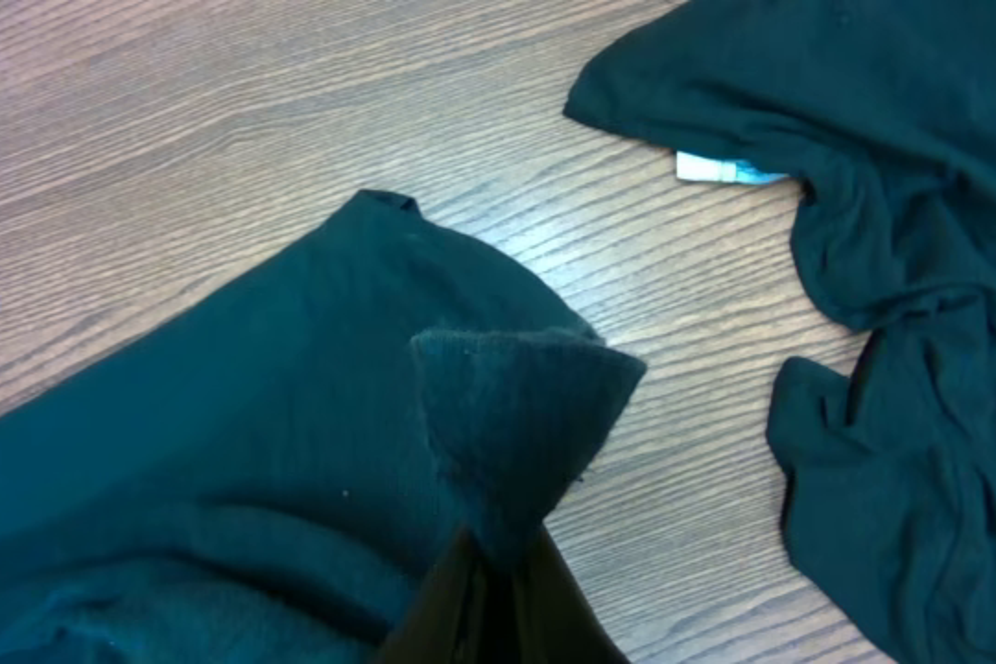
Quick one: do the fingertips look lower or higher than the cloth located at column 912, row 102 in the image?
In the image, the fingertips appear lower than the cloth located at column 912, row 102.
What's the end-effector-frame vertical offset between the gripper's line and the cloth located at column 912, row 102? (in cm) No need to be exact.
About 5 cm up.
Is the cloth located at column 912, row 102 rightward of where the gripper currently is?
yep
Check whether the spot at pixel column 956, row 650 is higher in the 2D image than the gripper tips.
Nope.
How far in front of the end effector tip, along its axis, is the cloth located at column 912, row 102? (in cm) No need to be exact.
Close to 29 cm.
